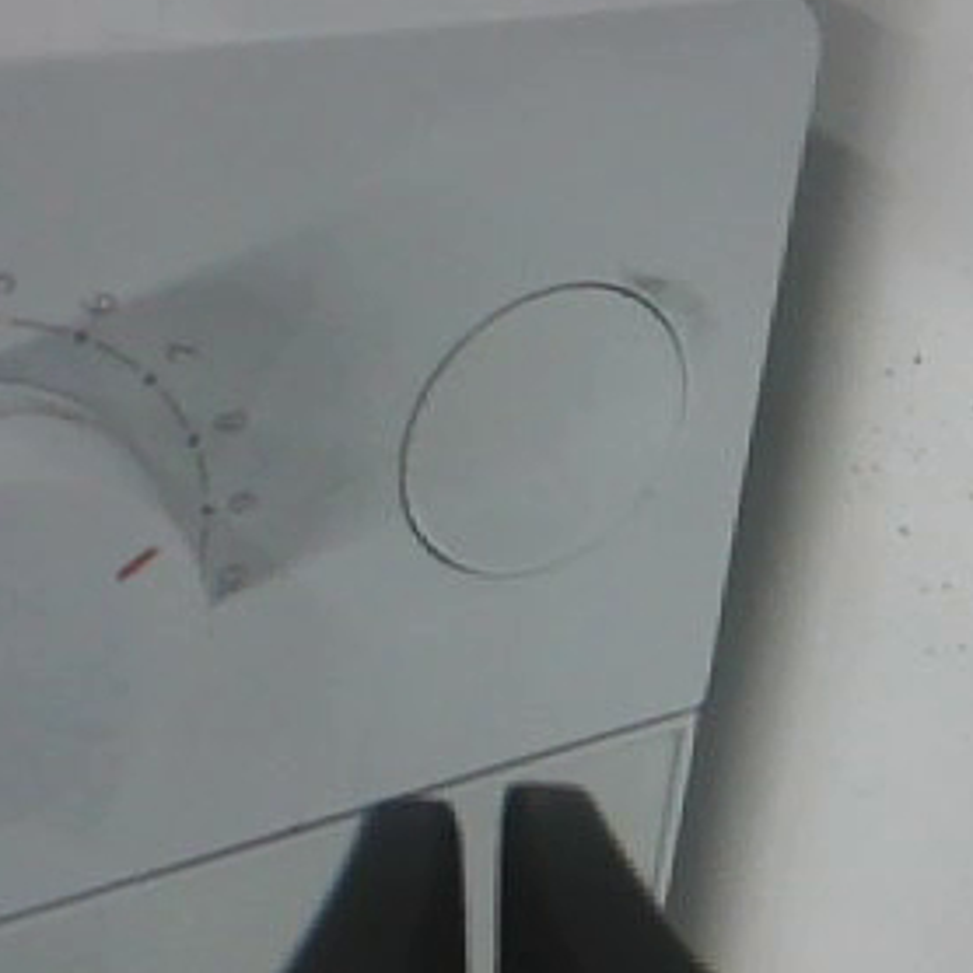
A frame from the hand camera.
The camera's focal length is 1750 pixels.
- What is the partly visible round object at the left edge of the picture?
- It looks like a pale dial or knob with a short mark on it.
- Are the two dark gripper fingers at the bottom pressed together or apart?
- They are apart, with a gap between them.
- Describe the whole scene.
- A pale grey panel fills most of the view, with a numbered dial partly visible on the left and a round outlined area to its right. Two dark gripper fingers reach in from the bottom. A light, speckled surface lies along the right side.
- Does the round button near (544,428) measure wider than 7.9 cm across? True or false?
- False
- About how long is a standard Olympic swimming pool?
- 50 metres
